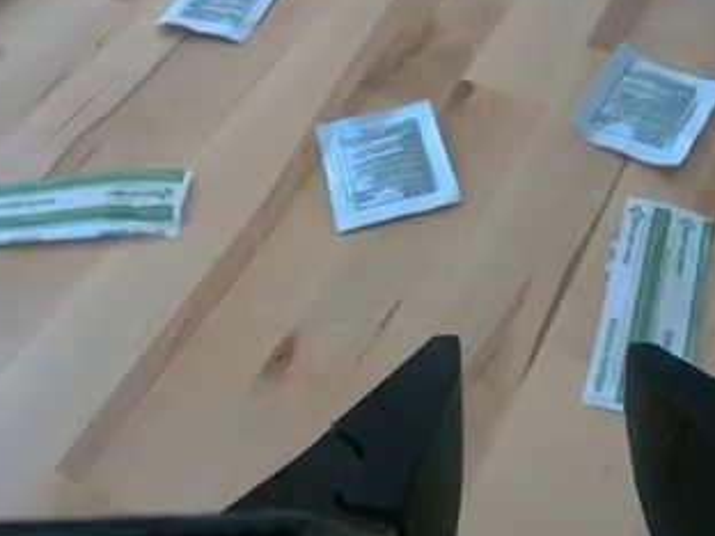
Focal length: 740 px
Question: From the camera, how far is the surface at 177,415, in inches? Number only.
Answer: 10.8

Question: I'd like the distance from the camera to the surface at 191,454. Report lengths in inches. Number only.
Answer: 10.4

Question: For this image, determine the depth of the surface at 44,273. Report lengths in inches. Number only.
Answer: 12.6

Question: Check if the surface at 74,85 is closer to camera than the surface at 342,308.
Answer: No.

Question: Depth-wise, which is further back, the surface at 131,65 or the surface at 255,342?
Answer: surface at 131,65

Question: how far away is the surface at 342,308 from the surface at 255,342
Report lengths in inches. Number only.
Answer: 1.3

